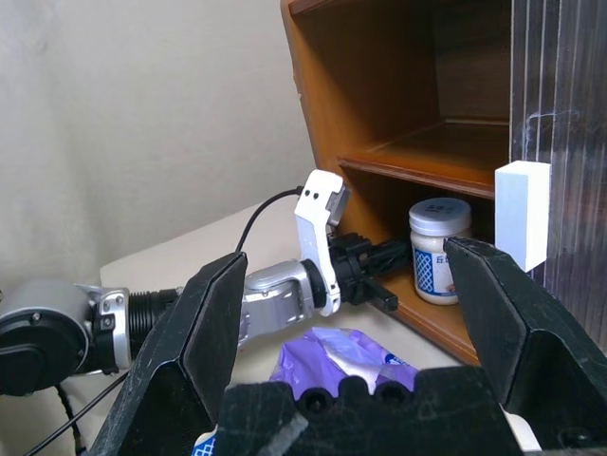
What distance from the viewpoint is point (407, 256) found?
384 mm

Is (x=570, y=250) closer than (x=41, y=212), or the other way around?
(x=570, y=250)

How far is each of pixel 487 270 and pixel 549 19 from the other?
164mm

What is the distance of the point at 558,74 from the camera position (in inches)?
7.18

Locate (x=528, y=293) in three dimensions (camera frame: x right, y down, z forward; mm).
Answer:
(47, 13, 75)

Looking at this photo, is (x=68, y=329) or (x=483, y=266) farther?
(x=68, y=329)

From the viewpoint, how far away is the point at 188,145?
890 millimetres

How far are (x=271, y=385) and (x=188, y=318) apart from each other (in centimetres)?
2.4

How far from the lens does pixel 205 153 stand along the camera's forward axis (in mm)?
918

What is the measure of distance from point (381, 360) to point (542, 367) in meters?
0.20

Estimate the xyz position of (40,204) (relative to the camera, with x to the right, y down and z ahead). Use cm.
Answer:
(-54.0, -4.9, 76.3)

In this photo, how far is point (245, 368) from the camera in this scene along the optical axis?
0.34 meters

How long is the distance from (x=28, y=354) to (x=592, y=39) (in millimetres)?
354

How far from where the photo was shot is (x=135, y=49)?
77.3 centimetres

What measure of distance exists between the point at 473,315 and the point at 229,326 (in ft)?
0.20

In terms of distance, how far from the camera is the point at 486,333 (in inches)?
3.27

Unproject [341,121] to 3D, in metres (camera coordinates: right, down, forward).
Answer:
(0.045, -0.112, 0.387)

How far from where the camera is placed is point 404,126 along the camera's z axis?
43.3cm

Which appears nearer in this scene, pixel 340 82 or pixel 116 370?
pixel 116 370

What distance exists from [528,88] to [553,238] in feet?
0.28

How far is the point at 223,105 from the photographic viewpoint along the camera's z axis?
2.960ft

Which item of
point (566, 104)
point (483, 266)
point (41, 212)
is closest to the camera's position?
point (483, 266)

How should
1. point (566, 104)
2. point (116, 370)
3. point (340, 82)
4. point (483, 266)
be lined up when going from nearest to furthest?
point (483, 266) < point (566, 104) < point (116, 370) < point (340, 82)
